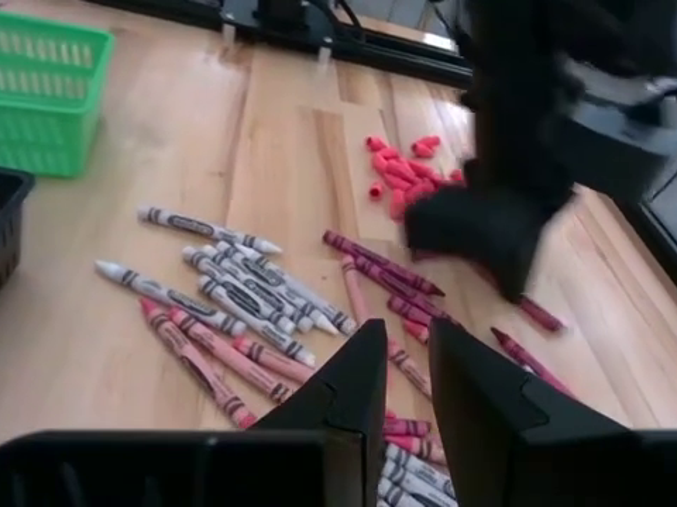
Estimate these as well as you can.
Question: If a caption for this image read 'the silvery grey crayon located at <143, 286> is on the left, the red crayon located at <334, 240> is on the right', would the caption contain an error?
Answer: no

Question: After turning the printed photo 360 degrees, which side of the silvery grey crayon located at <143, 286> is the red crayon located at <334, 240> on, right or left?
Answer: right

